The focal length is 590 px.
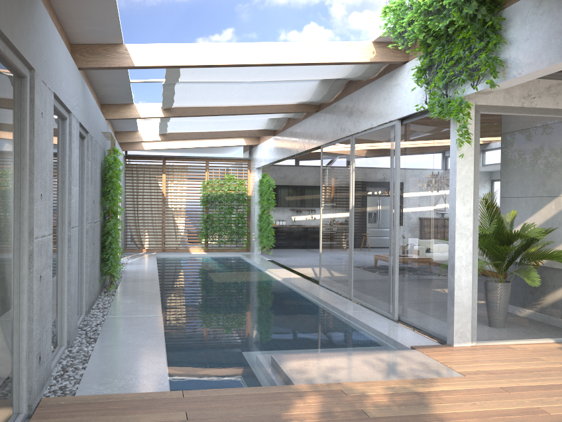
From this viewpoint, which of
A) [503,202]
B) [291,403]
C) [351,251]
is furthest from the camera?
[351,251]

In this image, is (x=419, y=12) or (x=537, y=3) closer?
(x=537, y=3)

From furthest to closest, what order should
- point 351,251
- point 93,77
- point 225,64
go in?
point 351,251 > point 93,77 > point 225,64

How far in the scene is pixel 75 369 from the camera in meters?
5.38

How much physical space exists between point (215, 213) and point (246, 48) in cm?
1228

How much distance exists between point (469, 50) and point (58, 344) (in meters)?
5.11

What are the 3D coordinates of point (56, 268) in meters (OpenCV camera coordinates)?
(-2.20, 0.56, 5.71)

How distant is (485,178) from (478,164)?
195mm

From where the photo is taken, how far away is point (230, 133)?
51.4ft

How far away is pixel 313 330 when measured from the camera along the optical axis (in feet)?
24.9

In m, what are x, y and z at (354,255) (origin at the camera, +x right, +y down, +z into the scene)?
(1.20, 0.72, 9.65)

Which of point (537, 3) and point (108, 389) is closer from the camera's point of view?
point (108, 389)

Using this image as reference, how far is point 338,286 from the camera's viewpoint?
10.4 metres

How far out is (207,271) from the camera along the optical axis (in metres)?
14.1

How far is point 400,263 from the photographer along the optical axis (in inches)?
318

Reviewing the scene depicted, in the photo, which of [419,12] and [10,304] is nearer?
[10,304]

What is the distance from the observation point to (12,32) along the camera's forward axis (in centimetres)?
352

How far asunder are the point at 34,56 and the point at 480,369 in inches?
184

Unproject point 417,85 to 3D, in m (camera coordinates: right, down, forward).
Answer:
(1.64, -1.51, 7.10)

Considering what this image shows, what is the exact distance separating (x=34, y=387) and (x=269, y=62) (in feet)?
15.3

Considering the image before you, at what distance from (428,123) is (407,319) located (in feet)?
8.44

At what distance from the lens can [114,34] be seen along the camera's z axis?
6509 mm

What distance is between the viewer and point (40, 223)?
4.47 metres
